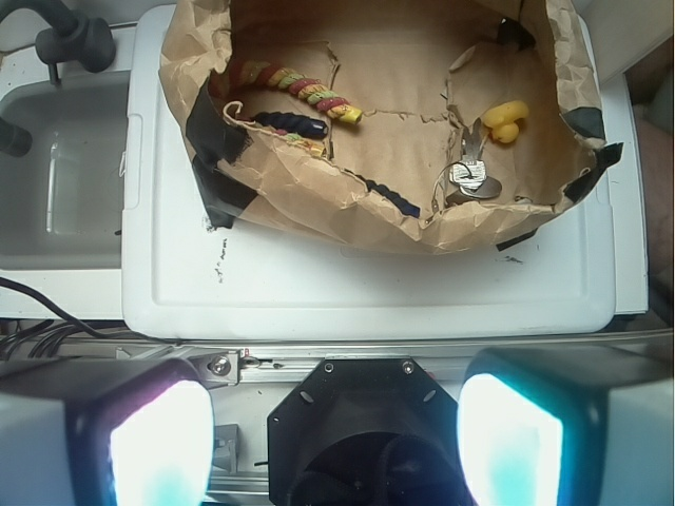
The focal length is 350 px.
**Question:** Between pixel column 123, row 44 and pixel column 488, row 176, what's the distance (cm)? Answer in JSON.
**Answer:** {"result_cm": 35.4}

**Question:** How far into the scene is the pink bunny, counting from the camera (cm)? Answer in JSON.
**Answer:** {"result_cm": null}

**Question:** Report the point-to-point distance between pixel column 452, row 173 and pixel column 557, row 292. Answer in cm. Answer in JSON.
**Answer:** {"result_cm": 13.2}

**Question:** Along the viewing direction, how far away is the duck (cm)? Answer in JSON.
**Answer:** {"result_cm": 26.0}

